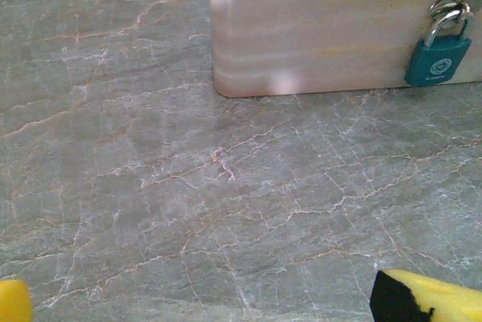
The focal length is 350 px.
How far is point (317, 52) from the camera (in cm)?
19.5
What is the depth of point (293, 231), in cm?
16.6
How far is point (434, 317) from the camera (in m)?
0.071
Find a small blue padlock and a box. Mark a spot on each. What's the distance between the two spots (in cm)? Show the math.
Small blue padlock: pixel (438, 57), depth ≈ 18.3 cm
Box: pixel (326, 19), depth ≈ 17.8 cm
Gap in the image plane ≈ 6.4 cm
Depth gap = 18.3 - 17.8 = 0.5 cm
Straight-line distance = sqrt(gap in the image plane^2 + depth gap^2) = sqrt(6.4^2 + 0.5^2) = 6.4 cm
